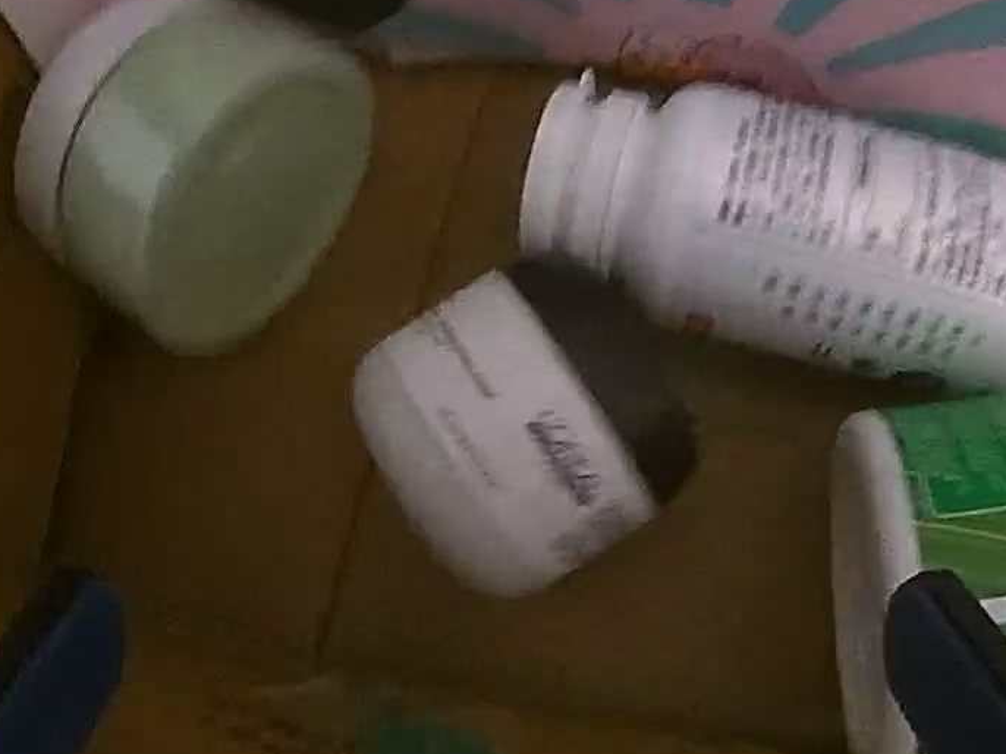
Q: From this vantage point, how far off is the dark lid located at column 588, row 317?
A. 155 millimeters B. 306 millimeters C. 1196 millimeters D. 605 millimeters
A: A
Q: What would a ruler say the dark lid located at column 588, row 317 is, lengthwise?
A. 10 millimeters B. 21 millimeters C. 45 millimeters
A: C
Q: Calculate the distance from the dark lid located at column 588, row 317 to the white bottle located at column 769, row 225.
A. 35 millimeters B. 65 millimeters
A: A
